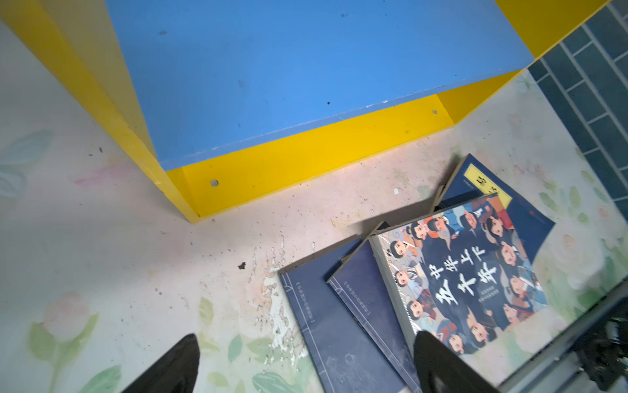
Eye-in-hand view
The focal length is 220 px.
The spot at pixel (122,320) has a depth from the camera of 24 cm.
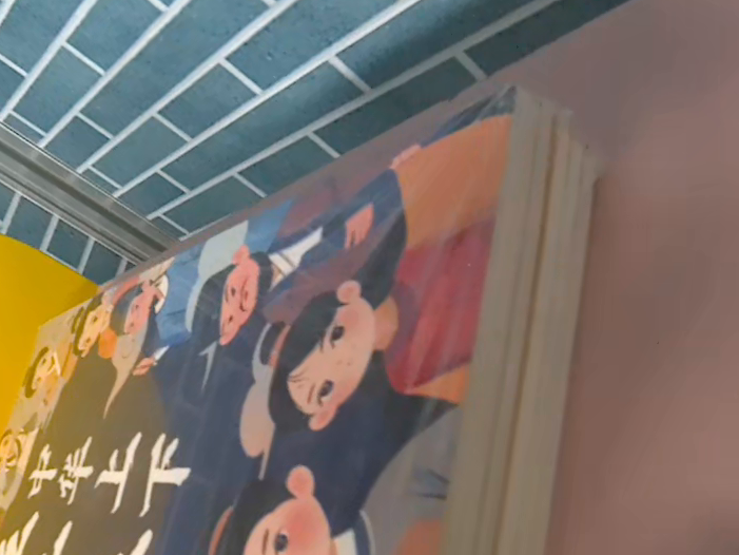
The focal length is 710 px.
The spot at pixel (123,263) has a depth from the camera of 69 cm.
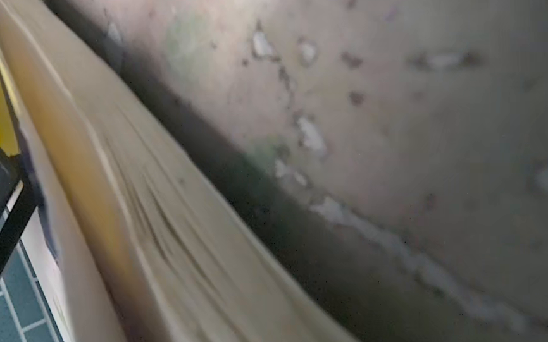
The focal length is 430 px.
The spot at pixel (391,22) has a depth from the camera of 6 cm.
